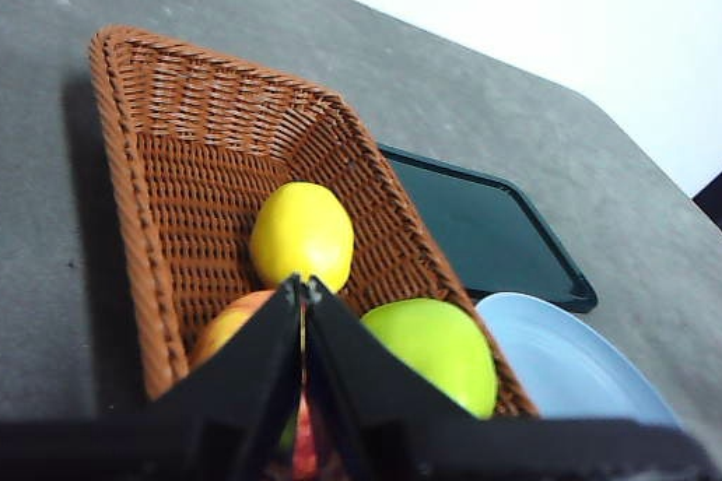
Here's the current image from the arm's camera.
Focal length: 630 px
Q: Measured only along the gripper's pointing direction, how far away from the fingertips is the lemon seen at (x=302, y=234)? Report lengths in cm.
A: 18.0
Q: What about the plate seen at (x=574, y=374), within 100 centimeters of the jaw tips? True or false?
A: true
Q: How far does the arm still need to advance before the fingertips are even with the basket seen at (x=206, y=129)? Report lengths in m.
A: 0.298
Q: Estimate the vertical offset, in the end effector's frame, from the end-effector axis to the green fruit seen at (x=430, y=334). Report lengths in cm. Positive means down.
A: 10.0
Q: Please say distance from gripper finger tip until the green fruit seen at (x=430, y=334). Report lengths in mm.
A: 172
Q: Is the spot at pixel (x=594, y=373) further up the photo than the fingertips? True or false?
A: false
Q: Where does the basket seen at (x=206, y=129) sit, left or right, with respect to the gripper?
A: left
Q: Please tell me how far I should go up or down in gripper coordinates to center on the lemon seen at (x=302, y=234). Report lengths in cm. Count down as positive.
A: 7.5
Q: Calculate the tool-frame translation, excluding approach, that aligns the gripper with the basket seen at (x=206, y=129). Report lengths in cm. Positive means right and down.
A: [-6.6, 5.4]
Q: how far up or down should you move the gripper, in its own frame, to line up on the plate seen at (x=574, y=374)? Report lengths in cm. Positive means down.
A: 23.6
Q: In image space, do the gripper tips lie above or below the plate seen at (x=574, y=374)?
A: above
